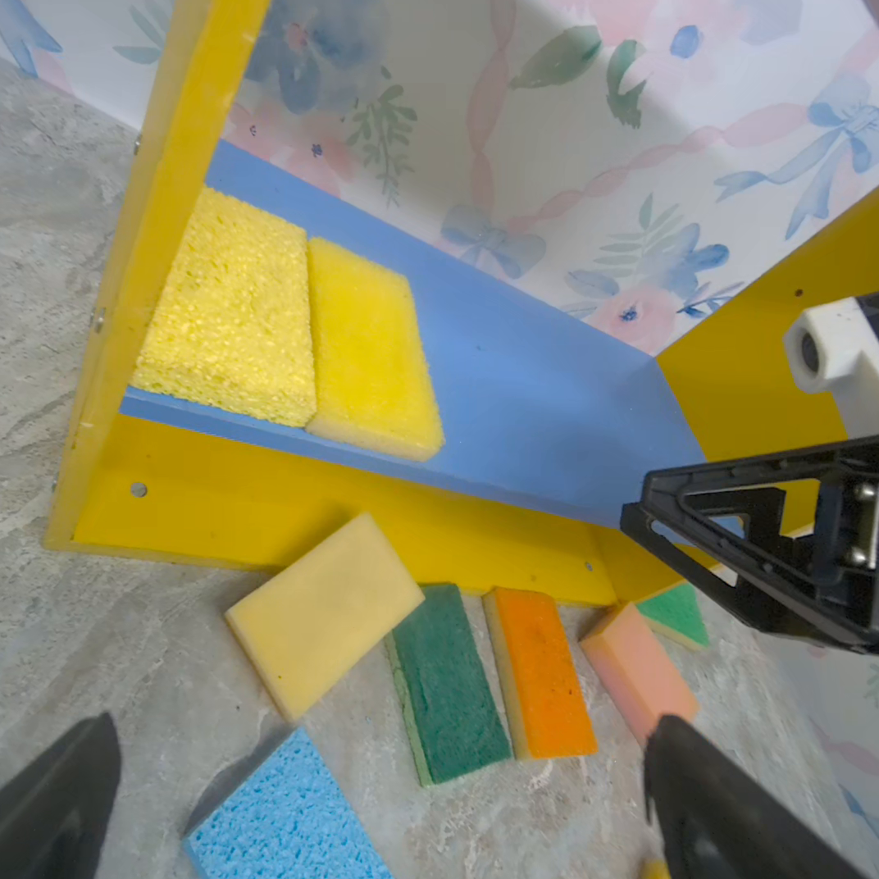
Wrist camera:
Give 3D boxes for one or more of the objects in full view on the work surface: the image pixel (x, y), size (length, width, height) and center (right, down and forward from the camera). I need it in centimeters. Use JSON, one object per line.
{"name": "yellow object", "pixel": [302, 630], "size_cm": [10.7, 6.9, 3.9], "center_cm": [-7.4, 10.4, 35.0]}

